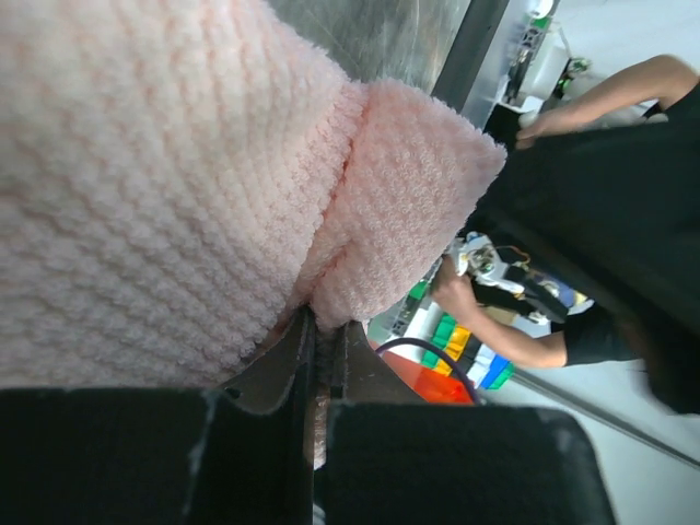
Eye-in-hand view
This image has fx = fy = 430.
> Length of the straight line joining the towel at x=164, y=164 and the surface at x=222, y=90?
It's about 1.7 centimeters.
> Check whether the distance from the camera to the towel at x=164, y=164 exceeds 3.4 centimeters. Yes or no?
yes
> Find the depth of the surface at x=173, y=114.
Depth: 7.0 centimeters.
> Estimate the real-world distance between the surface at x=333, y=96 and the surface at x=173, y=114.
Around 5.0 centimeters.
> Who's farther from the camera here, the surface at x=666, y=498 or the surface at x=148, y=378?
the surface at x=666, y=498
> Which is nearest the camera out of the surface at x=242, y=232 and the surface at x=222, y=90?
Closer: the surface at x=222, y=90
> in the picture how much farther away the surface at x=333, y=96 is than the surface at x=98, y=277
It's 3.9 centimeters farther away.
